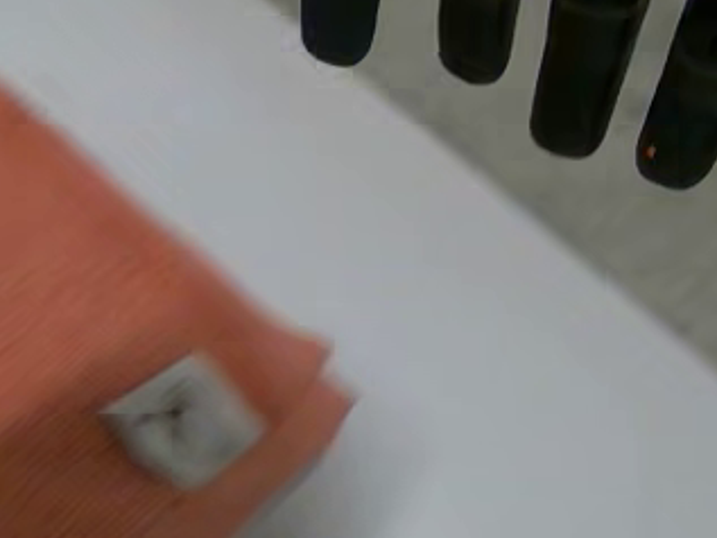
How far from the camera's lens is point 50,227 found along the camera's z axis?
293mm

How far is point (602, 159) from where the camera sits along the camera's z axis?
663mm

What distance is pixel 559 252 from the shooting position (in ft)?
2.20

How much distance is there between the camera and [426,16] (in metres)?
0.67

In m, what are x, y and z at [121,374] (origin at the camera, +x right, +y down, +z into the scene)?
(-0.071, 0.031, 0.261)

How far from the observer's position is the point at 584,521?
35.7cm

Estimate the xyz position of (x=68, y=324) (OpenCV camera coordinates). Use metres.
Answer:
(-0.087, 0.017, 0.264)

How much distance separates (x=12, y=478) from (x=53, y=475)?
0.01 m

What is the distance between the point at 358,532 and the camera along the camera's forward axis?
268mm

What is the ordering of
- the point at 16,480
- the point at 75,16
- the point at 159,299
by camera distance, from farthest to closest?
the point at 75,16 > the point at 159,299 > the point at 16,480

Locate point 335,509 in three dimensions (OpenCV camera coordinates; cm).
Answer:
(-0.7, 7.5, 27.2)

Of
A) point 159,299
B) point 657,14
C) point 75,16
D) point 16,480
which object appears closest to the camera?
point 16,480

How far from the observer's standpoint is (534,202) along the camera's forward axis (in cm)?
68.7

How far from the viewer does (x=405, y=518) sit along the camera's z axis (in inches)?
11.30

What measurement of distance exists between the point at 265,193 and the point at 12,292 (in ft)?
0.62

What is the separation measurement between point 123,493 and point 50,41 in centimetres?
26.0

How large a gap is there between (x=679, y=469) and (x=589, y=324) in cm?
12.5

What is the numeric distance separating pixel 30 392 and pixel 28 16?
246 mm

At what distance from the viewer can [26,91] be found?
0.36m

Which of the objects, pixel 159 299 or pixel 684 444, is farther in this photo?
pixel 684 444

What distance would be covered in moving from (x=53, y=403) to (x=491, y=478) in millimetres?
174

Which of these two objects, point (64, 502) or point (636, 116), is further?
point (636, 116)
